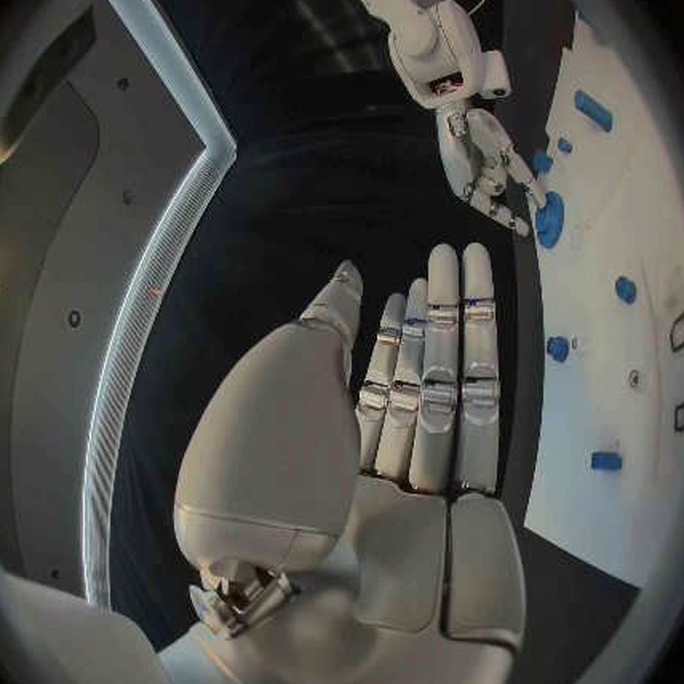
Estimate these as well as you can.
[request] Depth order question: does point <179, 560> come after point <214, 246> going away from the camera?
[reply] no
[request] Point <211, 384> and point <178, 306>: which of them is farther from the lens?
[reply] point <178, 306>
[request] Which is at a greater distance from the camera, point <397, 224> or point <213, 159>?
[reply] point <213, 159>
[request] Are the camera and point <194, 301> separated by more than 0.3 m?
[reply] yes
